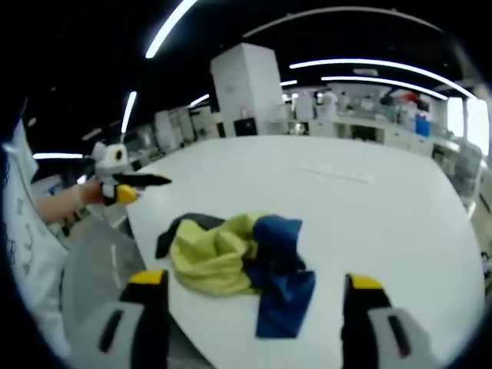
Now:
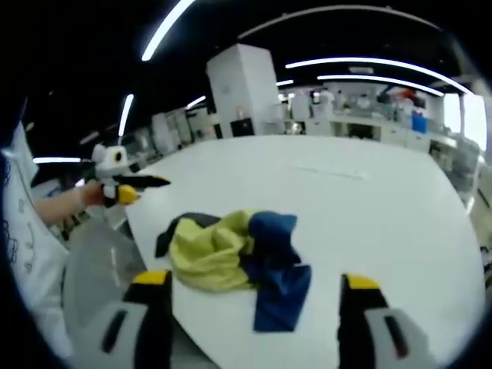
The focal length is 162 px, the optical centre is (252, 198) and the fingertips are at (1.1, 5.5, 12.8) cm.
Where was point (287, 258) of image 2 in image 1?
[292, 264]
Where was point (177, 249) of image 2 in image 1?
[179, 251]
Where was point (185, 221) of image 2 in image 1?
[187, 222]
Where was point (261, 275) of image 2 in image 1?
[265, 280]
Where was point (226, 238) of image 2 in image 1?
[229, 242]
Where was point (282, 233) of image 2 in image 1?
[287, 238]
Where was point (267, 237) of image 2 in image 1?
[272, 242]
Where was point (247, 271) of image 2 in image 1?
[250, 276]
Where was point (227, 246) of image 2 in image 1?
[230, 250]
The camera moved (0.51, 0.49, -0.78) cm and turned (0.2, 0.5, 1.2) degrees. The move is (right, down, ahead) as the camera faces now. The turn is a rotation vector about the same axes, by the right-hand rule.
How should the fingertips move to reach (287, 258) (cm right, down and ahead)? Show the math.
In image 1: (292, 264)
Lens distortion: small
Corrected for the turn = (292, 264) rotated by (-0.2, -0.5, -1.2) degrees = (292, 264)
Parallax in y = 264 - 258 = 6 px, too small to triangulate
Estimated depth ≈ 20.0 cm
Right of the camera ≈ 4.6 cm
Down from the camera ≈ 8.0 cm
From the fingertips = (right, down, depth) - fingertips = (4.6, 8.0, 20.0) - (1.1, 5.5, 12.8) = (3.5, 2.5, 7.2) cm
Between the fingers? no
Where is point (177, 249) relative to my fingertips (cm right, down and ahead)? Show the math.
In image 1: (179, 251)
Lens distortion: too large to triangulate
Estimated depth ≈ 27.7 cm
Right of the camera ≈ -14.4 cm
Down from the camera ≈ 9.9 cm
From the fingertips = (right, down, depth) - fingertips = (-14.4, 9.9, 27.7) - (1.1, 5.5, 12.8) = (-15.5, 4.4, 14.9) cm
Between the fingers? no
